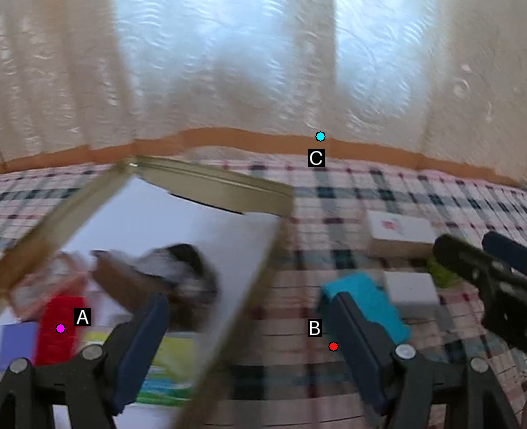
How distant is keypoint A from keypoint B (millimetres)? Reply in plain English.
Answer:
192 mm or so.
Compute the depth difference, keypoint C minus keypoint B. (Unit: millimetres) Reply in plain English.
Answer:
That's about 192 mm.
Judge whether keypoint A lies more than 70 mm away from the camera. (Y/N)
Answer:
Y
